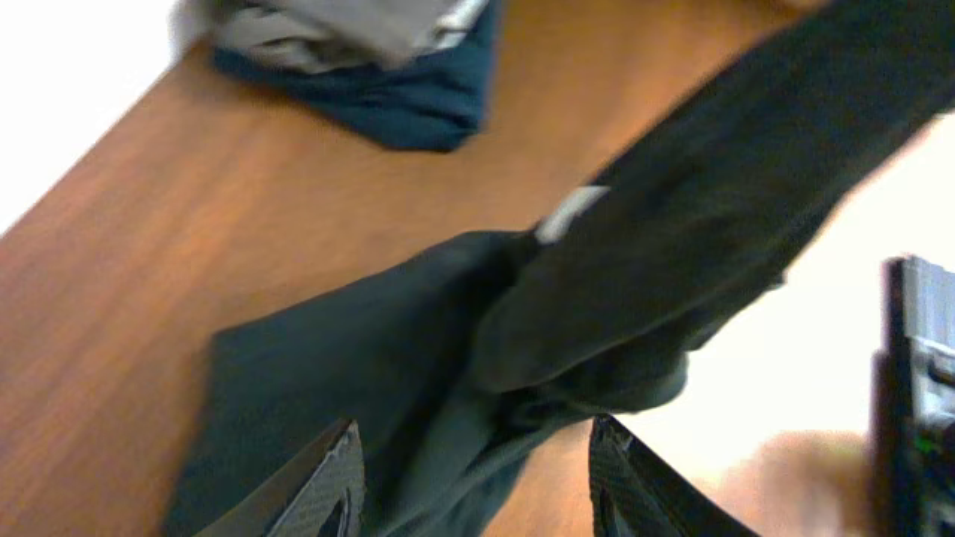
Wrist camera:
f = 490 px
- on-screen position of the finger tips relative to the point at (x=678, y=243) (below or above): below
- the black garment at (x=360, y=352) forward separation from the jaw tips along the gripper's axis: 23.9 cm
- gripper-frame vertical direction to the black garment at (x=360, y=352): down
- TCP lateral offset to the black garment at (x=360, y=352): 9.2 cm to the left
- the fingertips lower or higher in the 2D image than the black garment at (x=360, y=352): lower
